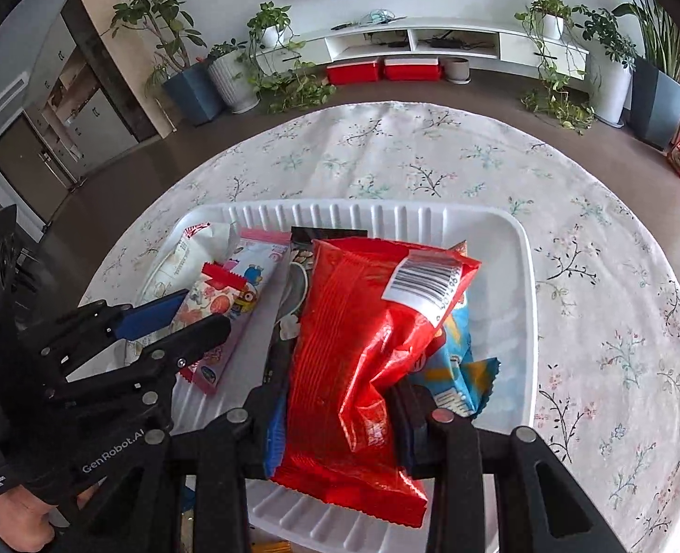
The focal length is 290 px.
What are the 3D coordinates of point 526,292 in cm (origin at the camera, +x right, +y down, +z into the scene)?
(9.3, 0.7, 12.1)

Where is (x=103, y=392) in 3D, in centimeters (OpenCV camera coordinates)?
(-9.9, 4.7, 8.1)

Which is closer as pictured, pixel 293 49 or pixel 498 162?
pixel 498 162

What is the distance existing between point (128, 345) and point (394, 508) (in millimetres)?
184

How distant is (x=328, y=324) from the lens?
0.325ft

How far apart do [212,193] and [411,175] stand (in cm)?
22.4

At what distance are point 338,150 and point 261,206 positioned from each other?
121mm

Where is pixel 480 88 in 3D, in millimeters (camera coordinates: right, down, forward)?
(821, -1115, 1256)

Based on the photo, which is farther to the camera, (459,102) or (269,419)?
(459,102)

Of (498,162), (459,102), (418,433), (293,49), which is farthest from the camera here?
(293,49)

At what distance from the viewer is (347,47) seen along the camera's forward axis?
4.811 feet

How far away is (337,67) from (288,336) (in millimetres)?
1960

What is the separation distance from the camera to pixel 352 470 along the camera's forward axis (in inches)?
2.94

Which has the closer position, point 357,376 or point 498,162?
point 357,376

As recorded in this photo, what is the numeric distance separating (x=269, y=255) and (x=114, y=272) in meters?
0.27

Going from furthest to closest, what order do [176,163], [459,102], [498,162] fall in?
[176,163], [459,102], [498,162]

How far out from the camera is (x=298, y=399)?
0.09 metres

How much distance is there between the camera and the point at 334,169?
10.34 inches

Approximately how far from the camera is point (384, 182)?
237 mm

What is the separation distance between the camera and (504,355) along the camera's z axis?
0.388 ft

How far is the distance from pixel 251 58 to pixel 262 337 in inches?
80.72

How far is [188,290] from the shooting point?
0.17 meters

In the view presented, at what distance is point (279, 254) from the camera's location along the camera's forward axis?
185mm
